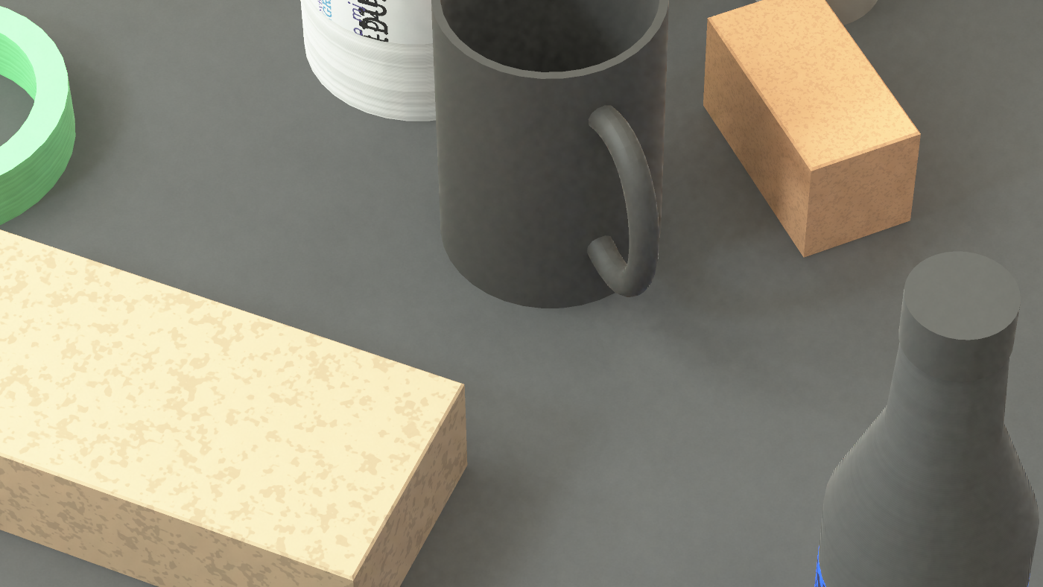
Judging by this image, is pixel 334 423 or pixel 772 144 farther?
pixel 772 144

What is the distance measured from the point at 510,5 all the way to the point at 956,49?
7.45 inches

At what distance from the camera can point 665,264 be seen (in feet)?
3.823

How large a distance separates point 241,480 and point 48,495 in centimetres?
6.5

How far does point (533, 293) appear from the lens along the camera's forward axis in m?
1.147

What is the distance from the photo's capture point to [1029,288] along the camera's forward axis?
3.795 ft

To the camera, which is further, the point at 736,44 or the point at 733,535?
the point at 736,44

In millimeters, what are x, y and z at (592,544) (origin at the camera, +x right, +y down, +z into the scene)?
(23, 83, 1087)

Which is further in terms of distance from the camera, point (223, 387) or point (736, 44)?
point (736, 44)

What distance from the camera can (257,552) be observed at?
1035mm

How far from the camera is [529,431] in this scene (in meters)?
1.117

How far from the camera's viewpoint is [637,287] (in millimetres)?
1103

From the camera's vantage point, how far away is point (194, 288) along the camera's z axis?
1.160 metres

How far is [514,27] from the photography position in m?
1.151

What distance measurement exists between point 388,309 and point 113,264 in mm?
100

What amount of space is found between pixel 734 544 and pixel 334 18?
248mm

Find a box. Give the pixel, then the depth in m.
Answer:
[810,121], 1.145 m

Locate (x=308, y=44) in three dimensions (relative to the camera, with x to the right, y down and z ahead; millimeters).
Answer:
(-78, -92, 1221)
